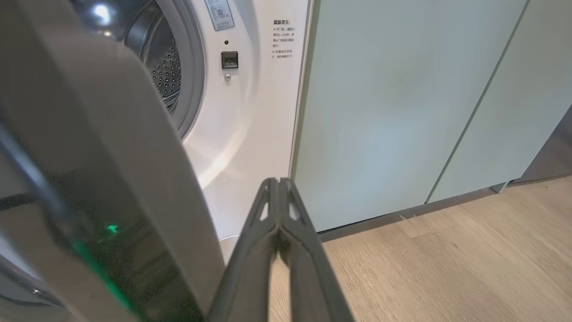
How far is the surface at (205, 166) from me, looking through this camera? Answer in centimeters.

43.2

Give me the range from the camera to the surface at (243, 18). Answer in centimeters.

31.7

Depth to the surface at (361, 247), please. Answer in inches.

29.0

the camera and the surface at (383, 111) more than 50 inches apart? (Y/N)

N

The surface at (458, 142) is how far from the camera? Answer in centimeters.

64.3

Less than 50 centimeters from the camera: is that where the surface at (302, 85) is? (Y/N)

Y

